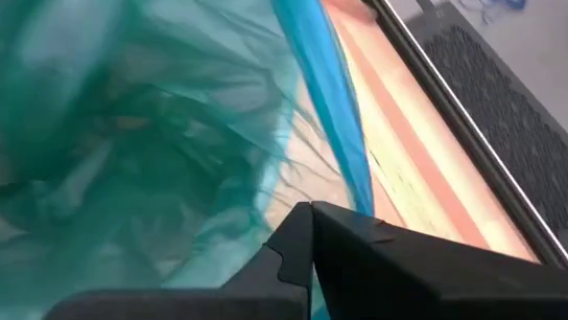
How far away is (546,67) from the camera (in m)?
1.62

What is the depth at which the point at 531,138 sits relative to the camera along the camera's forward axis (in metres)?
0.75

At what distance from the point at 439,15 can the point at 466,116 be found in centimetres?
46.1

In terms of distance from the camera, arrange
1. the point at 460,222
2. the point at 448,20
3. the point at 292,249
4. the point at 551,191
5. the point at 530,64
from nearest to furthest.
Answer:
the point at 292,249 < the point at 460,222 < the point at 551,191 < the point at 448,20 < the point at 530,64

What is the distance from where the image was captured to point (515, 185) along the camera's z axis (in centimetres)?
46.5

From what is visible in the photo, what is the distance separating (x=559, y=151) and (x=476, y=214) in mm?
467

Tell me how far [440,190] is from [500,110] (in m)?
0.44

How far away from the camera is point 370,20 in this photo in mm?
533

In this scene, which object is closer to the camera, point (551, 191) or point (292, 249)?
point (292, 249)

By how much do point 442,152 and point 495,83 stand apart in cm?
43.8

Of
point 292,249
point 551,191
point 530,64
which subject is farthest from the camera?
point 530,64

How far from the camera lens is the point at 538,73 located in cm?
159.9

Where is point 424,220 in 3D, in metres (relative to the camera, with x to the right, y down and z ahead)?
(0.184, 0.079, 0.447)

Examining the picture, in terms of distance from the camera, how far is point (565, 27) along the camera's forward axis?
5.644 feet

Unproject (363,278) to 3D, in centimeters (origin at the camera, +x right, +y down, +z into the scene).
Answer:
(1.4, 2.1, 6.1)

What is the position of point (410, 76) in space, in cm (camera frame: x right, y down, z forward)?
(19.3, -12.6, 51.4)

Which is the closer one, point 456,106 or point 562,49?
point 456,106

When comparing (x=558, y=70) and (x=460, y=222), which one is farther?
(x=558, y=70)

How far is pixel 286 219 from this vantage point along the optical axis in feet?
0.30

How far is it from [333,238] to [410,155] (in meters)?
0.43

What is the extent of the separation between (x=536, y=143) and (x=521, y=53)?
115.0 cm

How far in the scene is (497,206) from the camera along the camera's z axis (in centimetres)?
46.9

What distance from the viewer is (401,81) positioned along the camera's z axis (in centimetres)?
51.0
